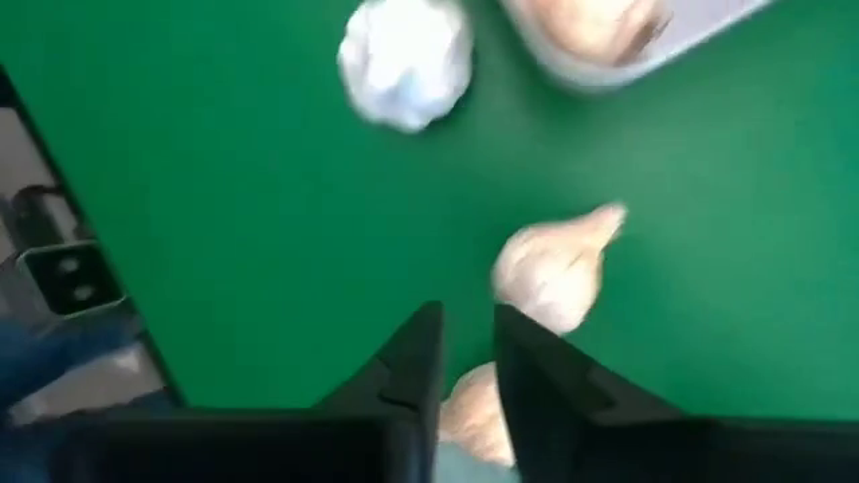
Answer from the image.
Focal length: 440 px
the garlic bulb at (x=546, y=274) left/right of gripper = right
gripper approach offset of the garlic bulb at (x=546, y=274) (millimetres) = 59
